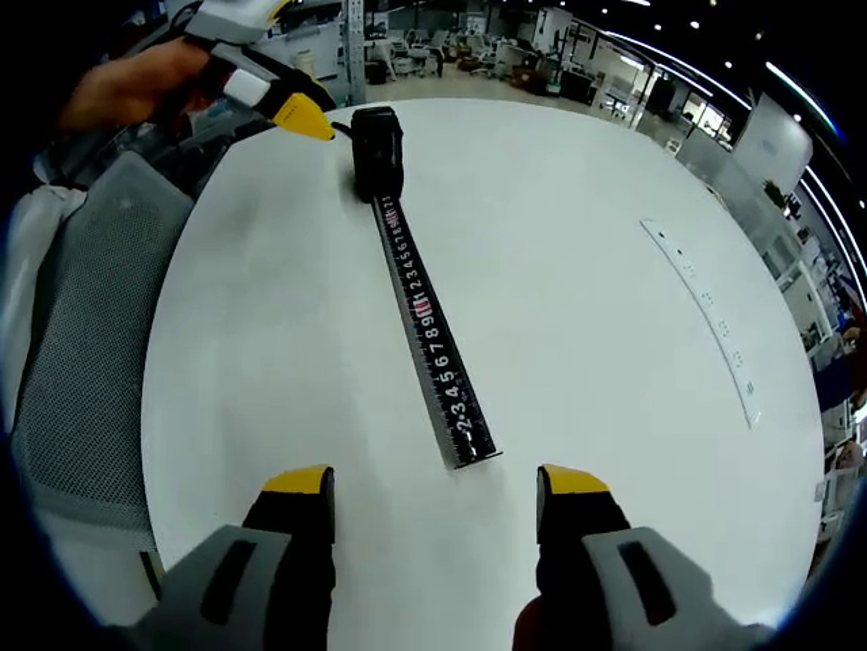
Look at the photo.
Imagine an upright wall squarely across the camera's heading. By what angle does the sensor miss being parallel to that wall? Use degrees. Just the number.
60
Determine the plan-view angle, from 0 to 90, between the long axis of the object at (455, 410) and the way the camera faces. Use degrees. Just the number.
20
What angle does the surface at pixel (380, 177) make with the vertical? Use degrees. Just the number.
15
